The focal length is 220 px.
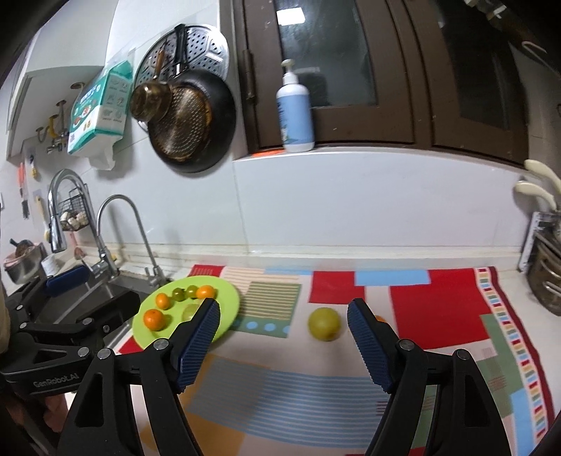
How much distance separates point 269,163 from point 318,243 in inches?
7.38

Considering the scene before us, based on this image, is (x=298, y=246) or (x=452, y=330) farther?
(x=298, y=246)

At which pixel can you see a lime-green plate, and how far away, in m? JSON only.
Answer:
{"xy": [230, 298], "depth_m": 0.382}

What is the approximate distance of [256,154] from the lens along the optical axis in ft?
1.397

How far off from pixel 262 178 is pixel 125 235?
0.535 meters

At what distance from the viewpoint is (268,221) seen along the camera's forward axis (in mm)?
445

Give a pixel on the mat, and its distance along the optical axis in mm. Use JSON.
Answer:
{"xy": [438, 309], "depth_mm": 294}

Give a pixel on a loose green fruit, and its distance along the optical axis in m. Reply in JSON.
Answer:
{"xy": [324, 323], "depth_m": 0.280}

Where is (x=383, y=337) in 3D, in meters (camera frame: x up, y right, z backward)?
(-0.041, 0.043, -0.079)

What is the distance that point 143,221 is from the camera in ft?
1.768

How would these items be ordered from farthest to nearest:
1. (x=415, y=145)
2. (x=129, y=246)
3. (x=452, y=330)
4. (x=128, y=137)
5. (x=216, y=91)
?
(x=129, y=246), (x=128, y=137), (x=415, y=145), (x=216, y=91), (x=452, y=330)

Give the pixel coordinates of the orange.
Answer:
[380, 318]

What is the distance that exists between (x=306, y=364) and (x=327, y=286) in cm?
17.2

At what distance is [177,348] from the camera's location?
0.072 metres

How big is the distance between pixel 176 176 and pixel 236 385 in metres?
0.442

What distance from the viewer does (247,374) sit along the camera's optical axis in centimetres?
25.1

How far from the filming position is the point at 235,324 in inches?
13.54

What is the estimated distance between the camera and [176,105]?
12.67 inches

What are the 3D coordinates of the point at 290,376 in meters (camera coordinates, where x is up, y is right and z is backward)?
(-0.178, 0.009, -0.245)

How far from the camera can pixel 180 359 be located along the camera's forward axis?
6.8 cm

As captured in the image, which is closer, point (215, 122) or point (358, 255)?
point (215, 122)
